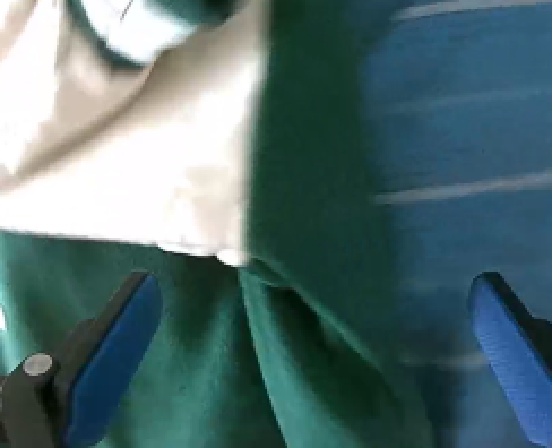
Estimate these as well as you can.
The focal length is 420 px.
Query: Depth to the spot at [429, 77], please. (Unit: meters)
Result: The scene depth at the spot at [429, 77] is 0.116 metres.
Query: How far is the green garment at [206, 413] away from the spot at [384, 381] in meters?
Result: From the green garment at [206, 413] to the spot at [384, 381] it is 0.070 metres.
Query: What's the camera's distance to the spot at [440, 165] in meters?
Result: The depth of the spot at [440, 165] is 0.120 metres.
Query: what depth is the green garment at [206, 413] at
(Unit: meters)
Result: In this image, the depth of the green garment at [206, 413] is roughly 0.155 metres.
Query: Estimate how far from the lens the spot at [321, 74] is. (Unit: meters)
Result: From where the picture was taken, the spot at [321, 74] is about 0.121 metres away.
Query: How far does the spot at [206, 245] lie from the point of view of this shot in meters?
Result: The z-distance from the camera to the spot at [206, 245] is 0.127 metres.
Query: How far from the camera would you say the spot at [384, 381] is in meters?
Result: From where the picture was taken, the spot at [384, 381] is about 0.132 metres away.
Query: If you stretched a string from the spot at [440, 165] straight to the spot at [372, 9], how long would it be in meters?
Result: The distance separating the spot at [440, 165] and the spot at [372, 9] is roughly 0.052 metres.
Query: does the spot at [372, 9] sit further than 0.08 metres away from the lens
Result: Yes
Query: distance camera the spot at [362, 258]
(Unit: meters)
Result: Along the camera's viewing axis, the spot at [362, 258] is 0.127 metres out.
